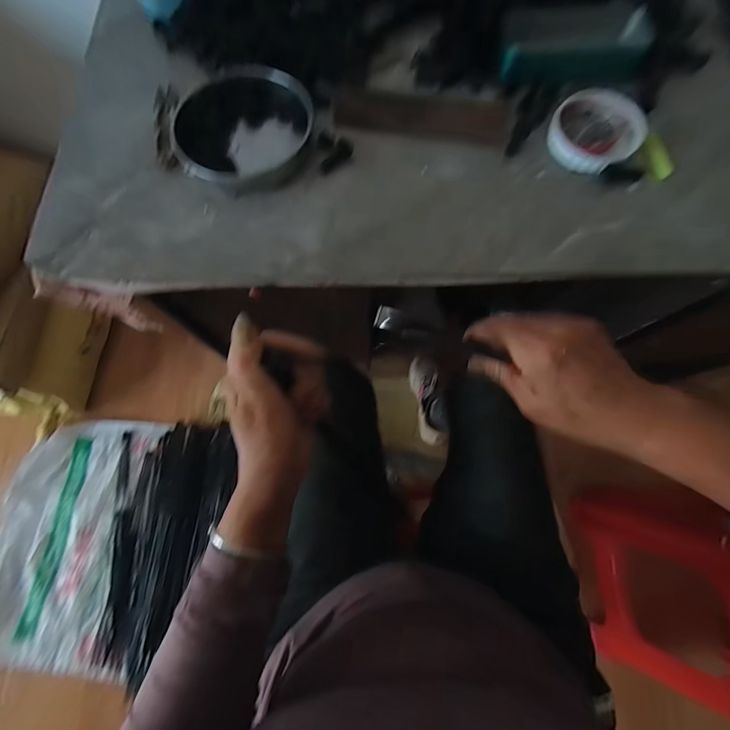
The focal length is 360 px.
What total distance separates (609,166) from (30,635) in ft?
5.33

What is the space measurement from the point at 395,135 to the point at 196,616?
467 millimetres

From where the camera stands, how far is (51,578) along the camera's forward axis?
3.301ft

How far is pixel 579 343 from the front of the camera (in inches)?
9.29

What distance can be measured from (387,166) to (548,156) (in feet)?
0.57

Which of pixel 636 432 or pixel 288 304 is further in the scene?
pixel 288 304

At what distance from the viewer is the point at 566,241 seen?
0.36 meters

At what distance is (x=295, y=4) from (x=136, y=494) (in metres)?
1.18

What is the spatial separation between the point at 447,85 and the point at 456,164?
114mm

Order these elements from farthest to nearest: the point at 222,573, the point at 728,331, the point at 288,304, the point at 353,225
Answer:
the point at 728,331 > the point at 288,304 > the point at 353,225 > the point at 222,573

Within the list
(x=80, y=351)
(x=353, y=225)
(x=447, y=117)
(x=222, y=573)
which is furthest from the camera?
(x=80, y=351)

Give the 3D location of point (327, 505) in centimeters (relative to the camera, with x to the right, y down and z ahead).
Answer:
(-5.1, 19.2, 48.7)

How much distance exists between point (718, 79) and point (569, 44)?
171 millimetres

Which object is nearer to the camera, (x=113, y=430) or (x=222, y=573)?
(x=222, y=573)

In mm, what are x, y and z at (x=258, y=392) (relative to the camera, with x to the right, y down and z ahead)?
(-72, 19, 243)

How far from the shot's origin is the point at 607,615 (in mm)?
876

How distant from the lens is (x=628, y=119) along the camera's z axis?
379mm

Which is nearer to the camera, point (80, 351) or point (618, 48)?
point (618, 48)

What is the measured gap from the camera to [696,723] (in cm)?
88.0

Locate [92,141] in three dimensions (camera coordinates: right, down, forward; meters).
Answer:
(-0.293, -0.240, 0.383)

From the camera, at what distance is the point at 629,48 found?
38.9 cm

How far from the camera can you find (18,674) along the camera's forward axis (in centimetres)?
98.3

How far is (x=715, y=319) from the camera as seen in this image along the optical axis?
0.61 m
